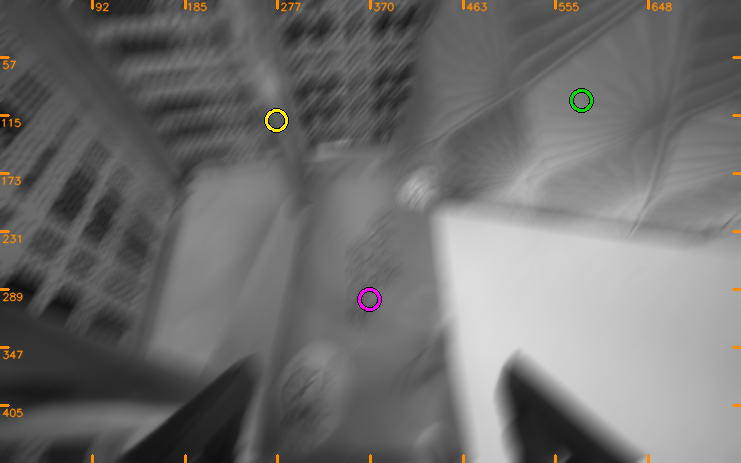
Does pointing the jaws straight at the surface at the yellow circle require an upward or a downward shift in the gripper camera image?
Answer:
up
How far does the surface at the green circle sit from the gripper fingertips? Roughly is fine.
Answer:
18 cm
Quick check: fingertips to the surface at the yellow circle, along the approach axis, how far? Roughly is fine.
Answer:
13 cm
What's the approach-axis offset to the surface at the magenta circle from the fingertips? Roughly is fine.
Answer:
3 cm
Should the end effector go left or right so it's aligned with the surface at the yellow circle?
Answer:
left
